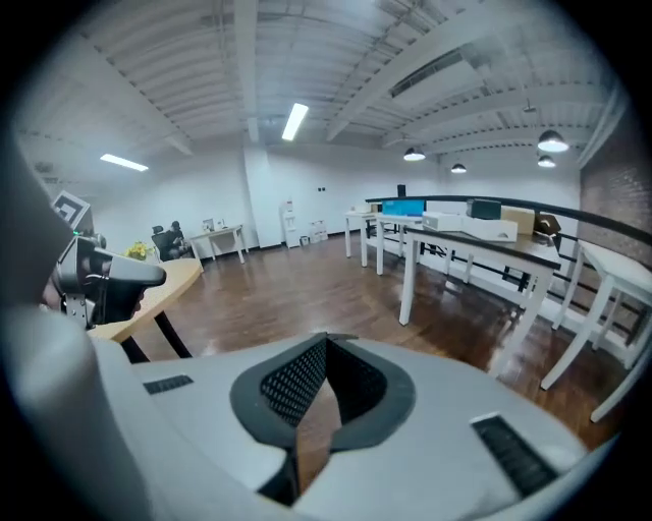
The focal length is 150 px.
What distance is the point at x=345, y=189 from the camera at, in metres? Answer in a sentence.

It's roughly 4.15 meters from the lens.

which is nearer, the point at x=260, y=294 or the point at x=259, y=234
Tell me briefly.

The point at x=260, y=294, it seems.

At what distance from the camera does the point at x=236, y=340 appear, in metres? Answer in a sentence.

The camera is 1.03 meters from the point at x=236, y=340.

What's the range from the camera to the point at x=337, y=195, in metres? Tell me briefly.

Approximately 4.12 meters.

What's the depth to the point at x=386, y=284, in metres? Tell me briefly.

1.64 meters or so.

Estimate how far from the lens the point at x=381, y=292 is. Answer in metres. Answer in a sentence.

The camera is 1.50 meters from the point at x=381, y=292.

